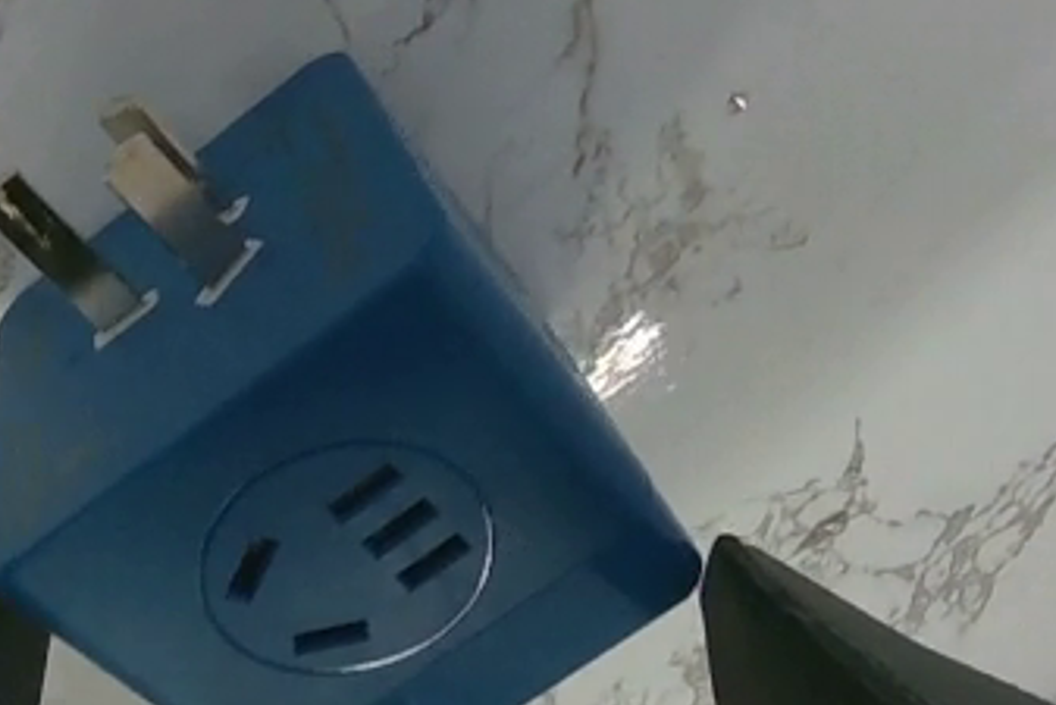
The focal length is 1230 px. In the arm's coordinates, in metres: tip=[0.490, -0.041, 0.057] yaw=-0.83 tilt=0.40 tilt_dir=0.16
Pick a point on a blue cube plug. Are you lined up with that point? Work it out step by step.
Blue cube plug: pixel (308, 484)
Where the gripper would land: (371, 580)
Gap right in the picture ≈ -0.010 m
Gap up in the picture ≈ 0.026 m
Picture right, in the arm's axes = (cos(yaw), sin(yaw)) = (cos(-0.83), sin(-0.83)) = (0.675, -0.738)
Picture up, in the arm's axes = (-sin(yaw), cos(yaw)) = (0.738, 0.675)
Move = gap right × picture right + gap up × picture up = -0.010 × (0.675, -0.738) + 0.026 × (0.738, 0.675) = (0.012, 0.025) m
New position = tip + move = (0.490, -0.041) + (0.012, 0.025) = (0.502, -0.016) m
Distance to move = √(0.012² + 0.025²) = 0.028 m
Lined up (within 0.02 m)? 0.028 ≥ 0.02, so no
